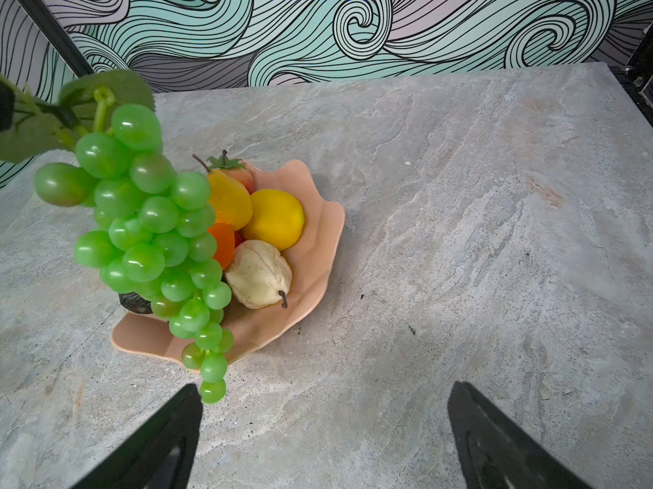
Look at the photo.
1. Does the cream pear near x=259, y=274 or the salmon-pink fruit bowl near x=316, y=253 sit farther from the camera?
the salmon-pink fruit bowl
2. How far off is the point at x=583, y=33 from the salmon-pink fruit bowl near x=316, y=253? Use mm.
591 mm
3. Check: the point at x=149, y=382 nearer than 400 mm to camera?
yes
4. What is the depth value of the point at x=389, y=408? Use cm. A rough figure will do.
24 cm
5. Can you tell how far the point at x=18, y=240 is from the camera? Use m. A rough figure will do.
0.45 m
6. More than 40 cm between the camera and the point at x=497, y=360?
no
